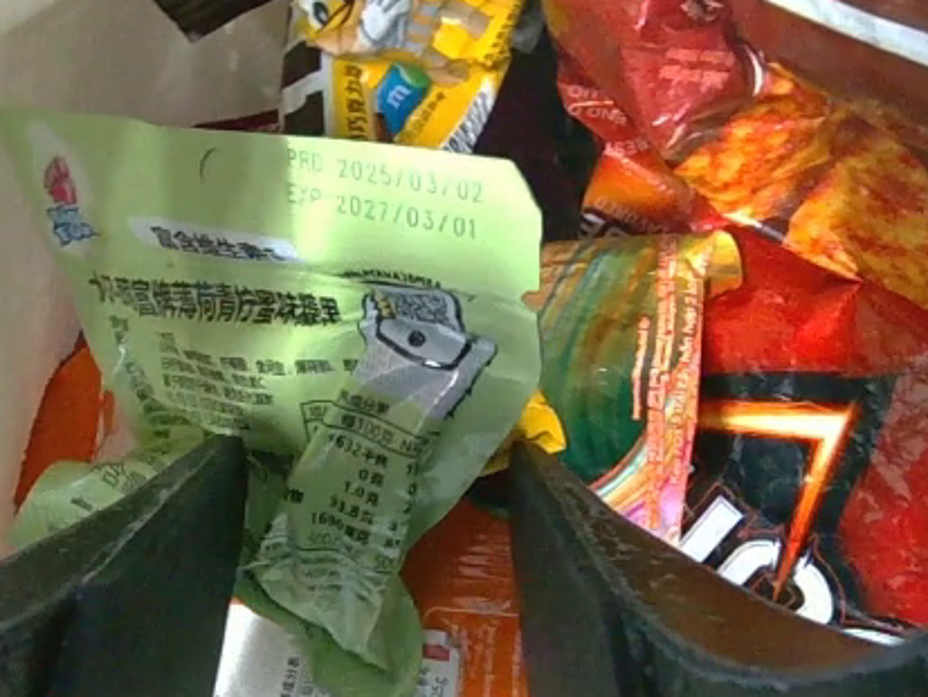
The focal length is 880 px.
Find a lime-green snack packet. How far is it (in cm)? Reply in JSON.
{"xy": [306, 297], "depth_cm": 12.9}
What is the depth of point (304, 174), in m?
0.118
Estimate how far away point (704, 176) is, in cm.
15.3
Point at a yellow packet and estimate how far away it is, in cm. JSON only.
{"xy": [401, 39], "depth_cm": 15.3}
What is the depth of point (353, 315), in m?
0.129
